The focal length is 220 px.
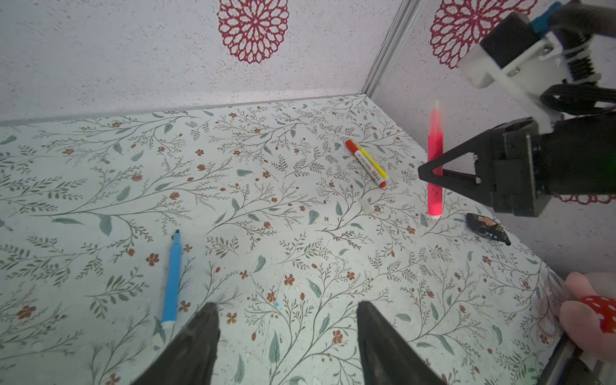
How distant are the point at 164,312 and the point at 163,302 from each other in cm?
1.3

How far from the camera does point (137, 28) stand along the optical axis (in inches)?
15.93

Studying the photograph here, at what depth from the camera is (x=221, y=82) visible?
0.552 metres

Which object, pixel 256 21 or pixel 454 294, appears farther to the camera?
pixel 256 21

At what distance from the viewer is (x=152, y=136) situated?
0.437 metres

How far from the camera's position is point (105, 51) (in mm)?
405

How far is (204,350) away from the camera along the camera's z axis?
0.078 metres

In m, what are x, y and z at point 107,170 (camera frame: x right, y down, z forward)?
(-0.313, -0.033, 0.371)

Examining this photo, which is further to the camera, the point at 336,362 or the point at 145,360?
the point at 336,362

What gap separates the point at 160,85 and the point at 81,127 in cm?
17.2

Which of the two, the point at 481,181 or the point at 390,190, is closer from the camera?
the point at 481,181

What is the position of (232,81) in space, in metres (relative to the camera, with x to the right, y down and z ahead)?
(-0.149, -0.266, 0.564)

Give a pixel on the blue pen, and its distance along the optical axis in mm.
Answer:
[172, 280], 284 mm

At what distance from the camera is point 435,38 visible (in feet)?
1.959

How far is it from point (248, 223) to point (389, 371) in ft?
1.052

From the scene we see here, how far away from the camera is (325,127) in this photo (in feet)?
1.947

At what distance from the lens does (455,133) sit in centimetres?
60.7

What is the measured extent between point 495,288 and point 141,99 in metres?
0.814
